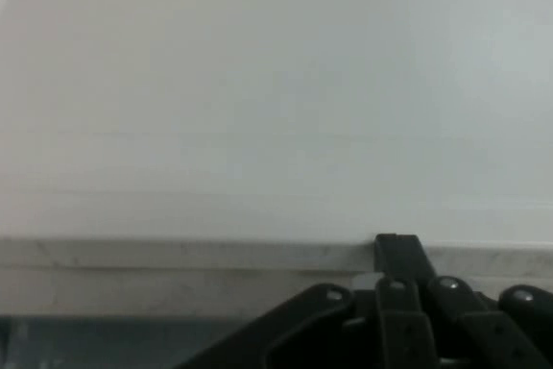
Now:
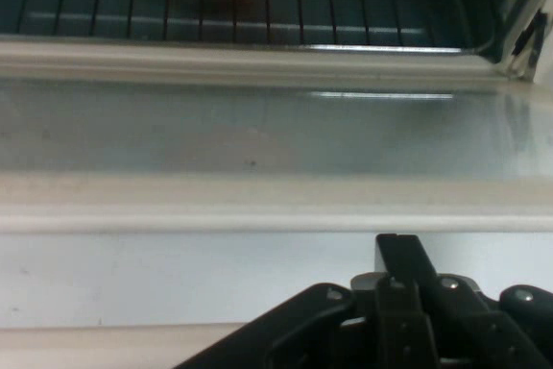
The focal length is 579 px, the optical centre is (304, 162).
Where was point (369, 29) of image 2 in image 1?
out of view
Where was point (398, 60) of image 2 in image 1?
out of view
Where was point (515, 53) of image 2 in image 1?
out of view
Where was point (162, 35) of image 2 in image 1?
out of view
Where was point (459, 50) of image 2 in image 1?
out of view
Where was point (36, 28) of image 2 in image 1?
out of view
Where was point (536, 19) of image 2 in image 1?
out of view
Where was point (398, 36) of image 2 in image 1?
out of view
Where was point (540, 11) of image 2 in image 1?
out of view
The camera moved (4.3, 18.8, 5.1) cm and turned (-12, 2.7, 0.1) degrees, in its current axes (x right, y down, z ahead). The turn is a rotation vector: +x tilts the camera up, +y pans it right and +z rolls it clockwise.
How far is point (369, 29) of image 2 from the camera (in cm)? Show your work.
Match in image 1: out of view, so can't triangulate
Depth: about 45.4 cm
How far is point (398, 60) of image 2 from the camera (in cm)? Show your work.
Match in image 1: out of view, so can't triangulate
Depth: about 40.9 cm
